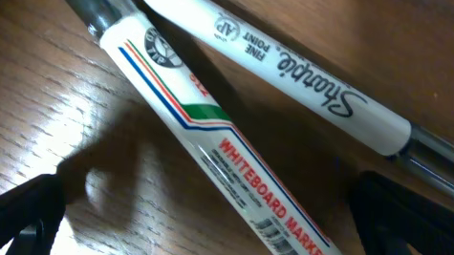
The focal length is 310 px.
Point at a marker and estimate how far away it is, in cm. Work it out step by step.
Pixel: (396, 138)
Endpoints: (317, 114), (338, 79)
Apparent size = sqrt((338 - 317)**2 + (114 - 79)**2) = 41 px
Actual size ~ 1.1 cm
Depth = focal length * actual size / apparent size = 310 * 1.1 / 41 = 8.3 cm
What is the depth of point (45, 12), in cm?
9.6
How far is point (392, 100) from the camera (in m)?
0.095
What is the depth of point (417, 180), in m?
0.096
